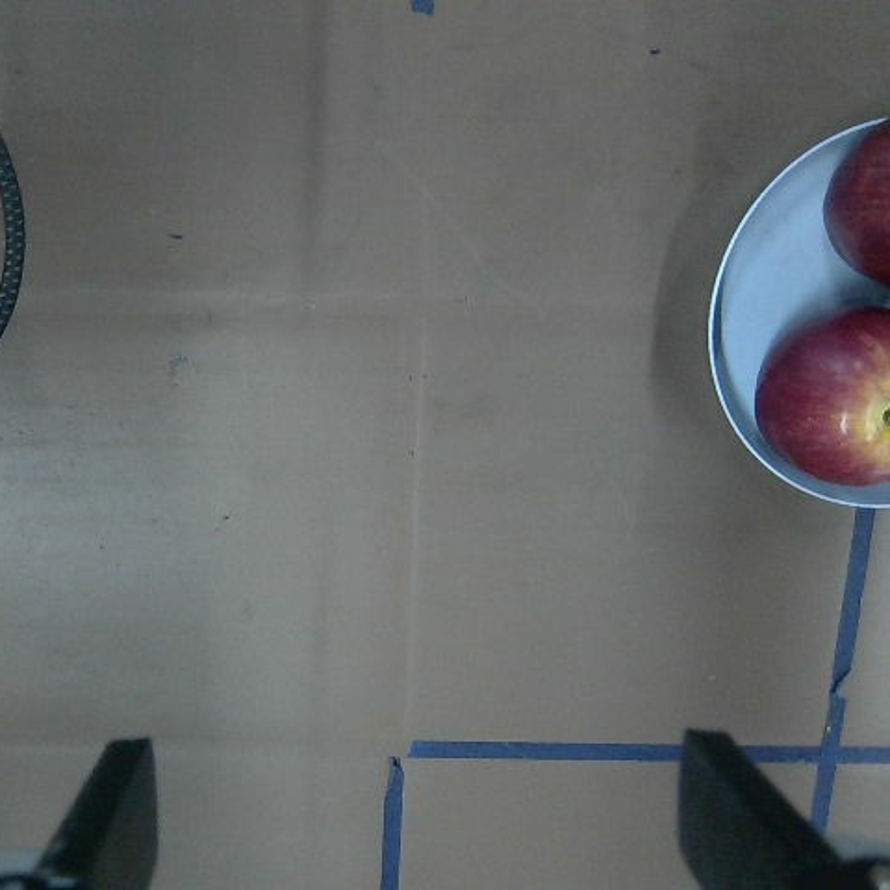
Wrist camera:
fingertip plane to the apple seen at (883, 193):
8.0in.
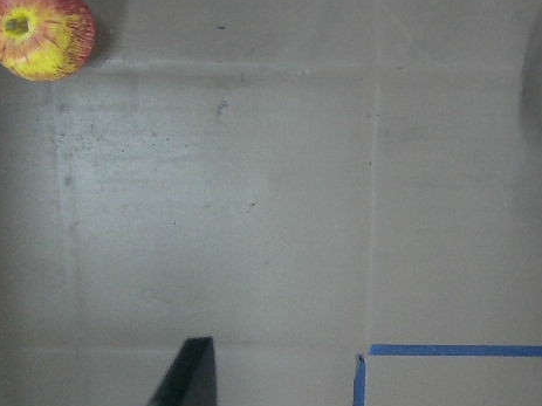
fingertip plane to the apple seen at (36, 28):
8.1in.
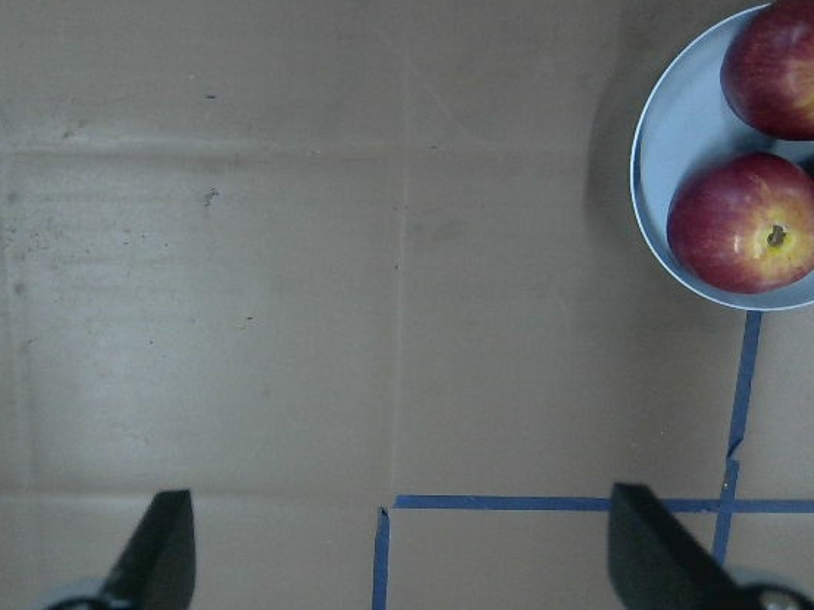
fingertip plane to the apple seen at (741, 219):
8.2in.
